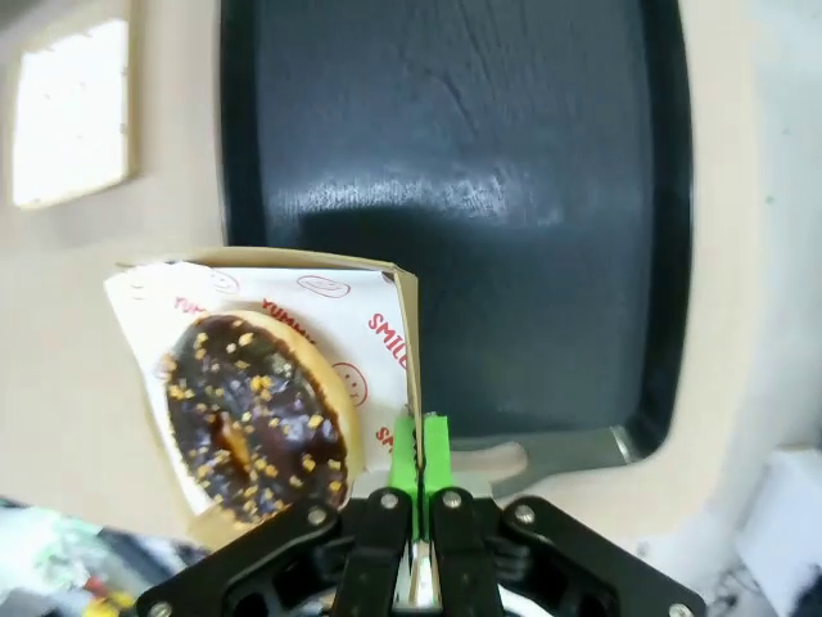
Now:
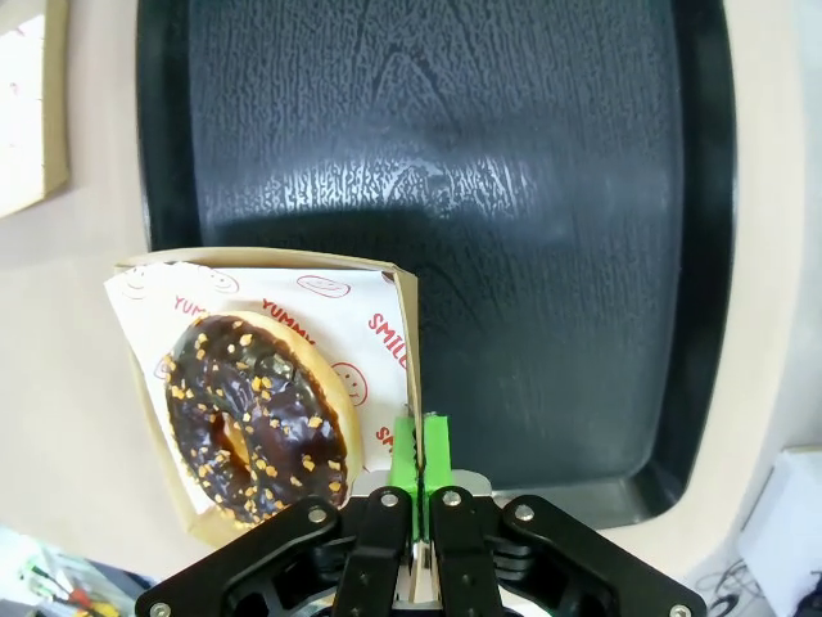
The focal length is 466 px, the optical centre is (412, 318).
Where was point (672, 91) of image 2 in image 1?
[645, 105]
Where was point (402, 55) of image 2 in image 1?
[433, 77]
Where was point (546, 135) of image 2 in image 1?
[545, 140]
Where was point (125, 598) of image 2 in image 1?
[141, 584]
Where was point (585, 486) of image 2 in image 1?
[582, 437]
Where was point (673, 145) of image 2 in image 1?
[647, 148]
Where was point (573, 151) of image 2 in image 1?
[566, 153]
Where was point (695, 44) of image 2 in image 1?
[664, 66]
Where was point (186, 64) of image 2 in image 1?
[254, 76]
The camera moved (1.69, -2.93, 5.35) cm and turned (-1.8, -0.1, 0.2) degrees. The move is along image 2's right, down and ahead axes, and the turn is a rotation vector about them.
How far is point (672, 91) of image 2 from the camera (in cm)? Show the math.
Match in image 1: (645, 105)
Lens distortion: too large to triangulate
Depth: about 19.1 cm
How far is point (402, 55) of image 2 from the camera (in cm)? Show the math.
Match in image 1: (433, 77)
Lens distortion: too large to triangulate
Depth: about 19.3 cm
